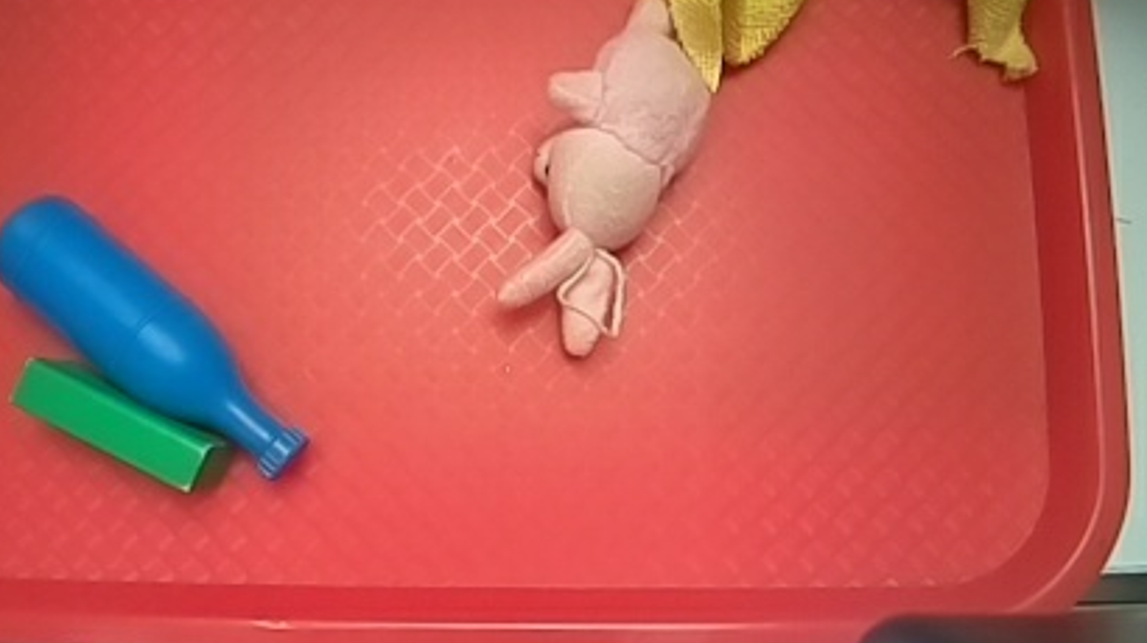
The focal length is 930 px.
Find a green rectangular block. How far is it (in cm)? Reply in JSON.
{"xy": [113, 423], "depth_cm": 29.7}
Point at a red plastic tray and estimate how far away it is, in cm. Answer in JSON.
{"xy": [443, 613], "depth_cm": 29.9}
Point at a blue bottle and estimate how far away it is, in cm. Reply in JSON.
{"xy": [132, 331], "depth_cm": 29.0}
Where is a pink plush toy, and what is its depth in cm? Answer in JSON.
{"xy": [605, 171], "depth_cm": 29.3}
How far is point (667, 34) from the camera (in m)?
0.30
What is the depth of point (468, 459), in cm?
31.4
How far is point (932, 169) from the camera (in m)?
0.32
